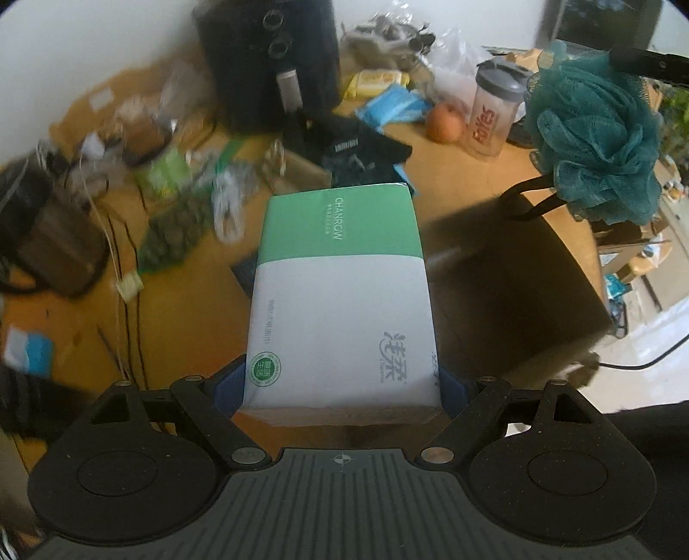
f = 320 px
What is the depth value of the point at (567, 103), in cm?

13.1 centimetres

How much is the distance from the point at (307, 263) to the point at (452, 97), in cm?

56.3 centimetres

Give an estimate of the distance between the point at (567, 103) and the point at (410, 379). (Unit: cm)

18.0 centimetres

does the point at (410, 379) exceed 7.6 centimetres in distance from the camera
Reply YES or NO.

YES

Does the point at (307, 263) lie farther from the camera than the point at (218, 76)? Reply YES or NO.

NO

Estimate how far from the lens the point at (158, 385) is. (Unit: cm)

36.3 centimetres

